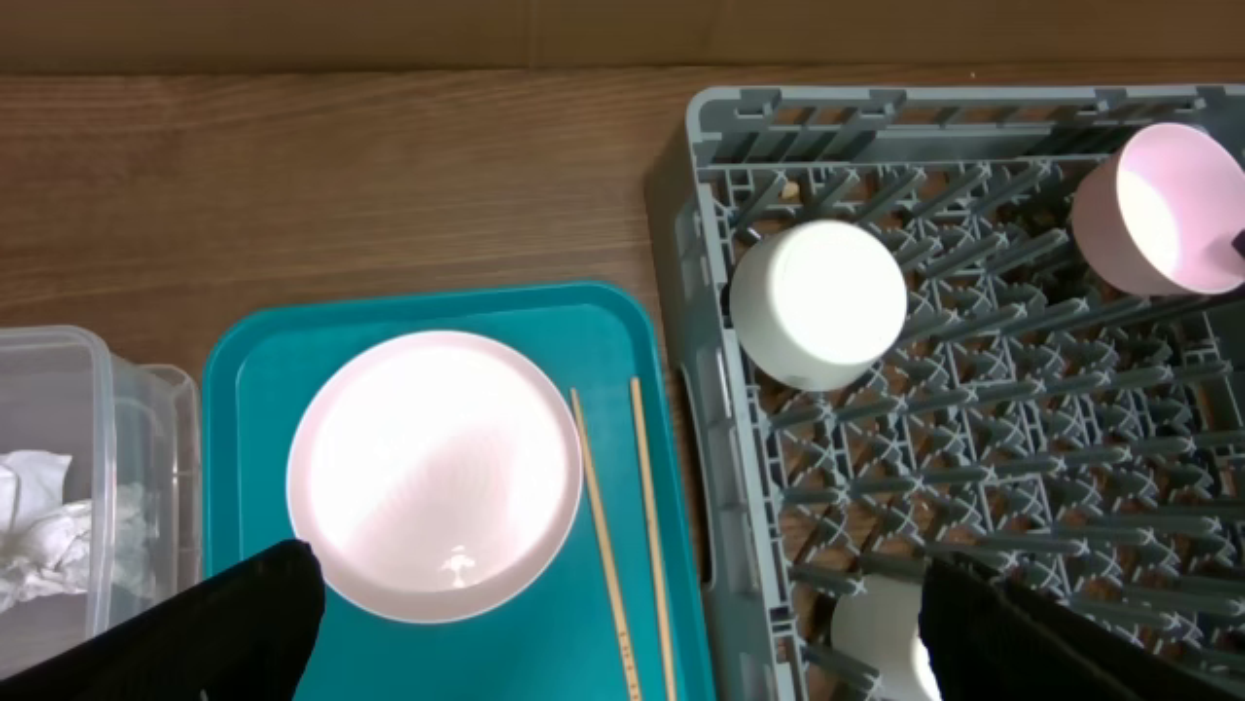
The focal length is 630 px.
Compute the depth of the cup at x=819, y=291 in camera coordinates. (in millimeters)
402 millimeters
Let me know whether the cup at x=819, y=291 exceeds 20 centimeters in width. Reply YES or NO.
NO
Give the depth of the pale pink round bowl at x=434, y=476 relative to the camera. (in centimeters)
42.6 centimeters
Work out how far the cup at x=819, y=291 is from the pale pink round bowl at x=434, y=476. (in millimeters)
281 millimeters
